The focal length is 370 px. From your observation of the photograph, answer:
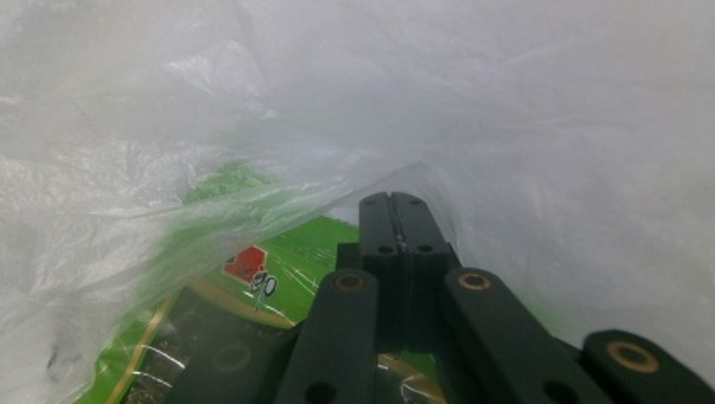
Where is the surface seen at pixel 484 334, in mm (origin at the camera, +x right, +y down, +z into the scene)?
(20, 21, 58)

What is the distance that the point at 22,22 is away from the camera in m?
0.194

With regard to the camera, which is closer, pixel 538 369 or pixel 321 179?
pixel 538 369

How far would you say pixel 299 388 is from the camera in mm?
47

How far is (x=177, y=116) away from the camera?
0.173m

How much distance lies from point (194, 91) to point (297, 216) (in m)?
0.084

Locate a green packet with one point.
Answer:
(279, 260)

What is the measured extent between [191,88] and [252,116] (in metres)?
0.036

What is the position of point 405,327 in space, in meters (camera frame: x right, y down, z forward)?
(0.011, 0.028, 0.083)

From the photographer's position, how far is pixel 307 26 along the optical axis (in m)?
0.166

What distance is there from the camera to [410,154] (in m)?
0.147

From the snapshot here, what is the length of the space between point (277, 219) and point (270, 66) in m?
0.072

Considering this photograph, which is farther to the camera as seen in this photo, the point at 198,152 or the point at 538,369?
the point at 198,152

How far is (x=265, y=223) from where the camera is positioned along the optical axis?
15.2 cm

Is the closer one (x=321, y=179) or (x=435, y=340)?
(x=435, y=340)

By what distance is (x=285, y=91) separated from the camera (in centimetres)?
16.4

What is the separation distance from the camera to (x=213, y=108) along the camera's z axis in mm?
171
